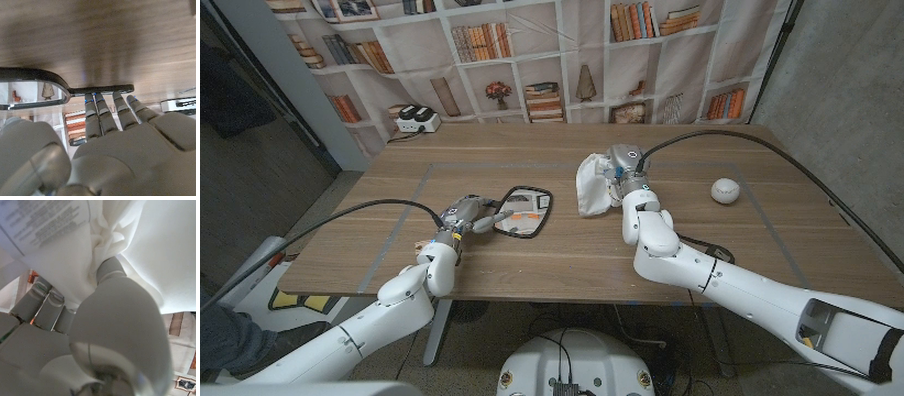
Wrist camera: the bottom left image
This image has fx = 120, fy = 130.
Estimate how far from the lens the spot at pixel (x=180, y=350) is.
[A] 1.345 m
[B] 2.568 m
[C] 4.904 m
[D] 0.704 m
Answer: D
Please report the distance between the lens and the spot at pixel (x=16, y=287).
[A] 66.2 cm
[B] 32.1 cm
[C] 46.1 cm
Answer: C
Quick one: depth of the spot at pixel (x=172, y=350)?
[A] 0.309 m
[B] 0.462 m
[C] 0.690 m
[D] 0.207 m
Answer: C
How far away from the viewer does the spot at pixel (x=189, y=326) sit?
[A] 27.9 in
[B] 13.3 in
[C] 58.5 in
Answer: A
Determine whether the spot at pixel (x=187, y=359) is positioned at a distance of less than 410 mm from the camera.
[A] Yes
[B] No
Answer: B
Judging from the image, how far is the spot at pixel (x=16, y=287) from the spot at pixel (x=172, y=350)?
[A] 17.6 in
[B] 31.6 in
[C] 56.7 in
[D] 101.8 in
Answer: B
